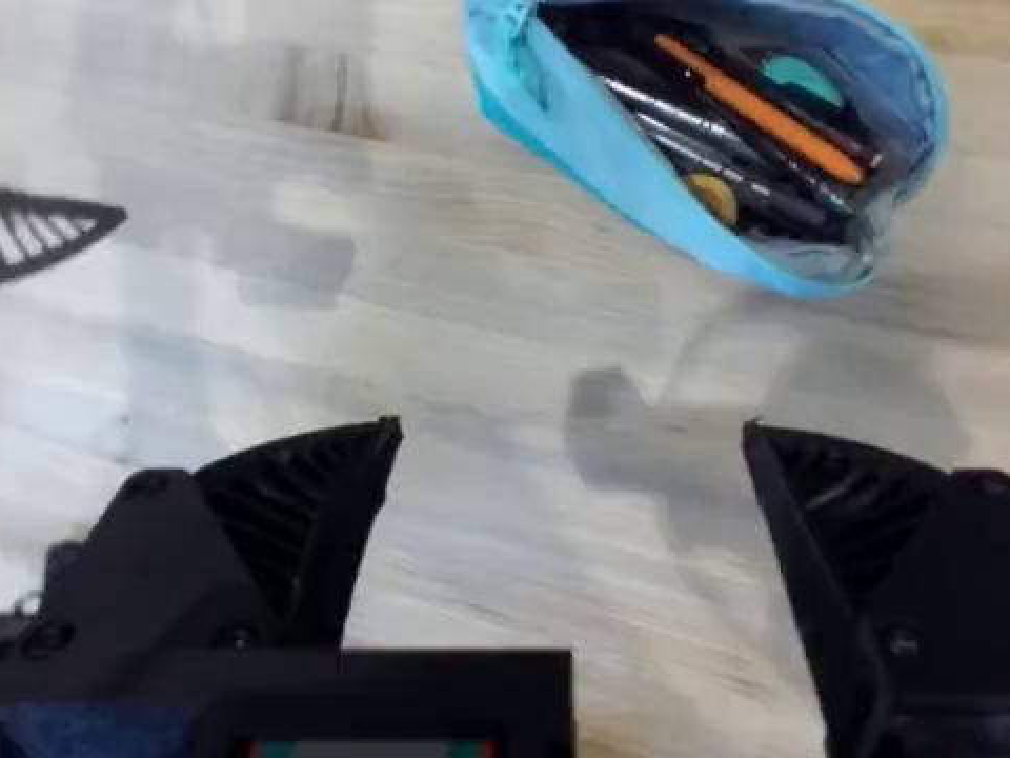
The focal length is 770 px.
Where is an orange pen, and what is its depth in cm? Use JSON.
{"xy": [764, 110], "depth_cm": 34.8}
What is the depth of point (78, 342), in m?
0.497
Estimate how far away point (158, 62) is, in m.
0.473
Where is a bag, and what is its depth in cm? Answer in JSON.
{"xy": [712, 127], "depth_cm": 36.4}
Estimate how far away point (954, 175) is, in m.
0.373
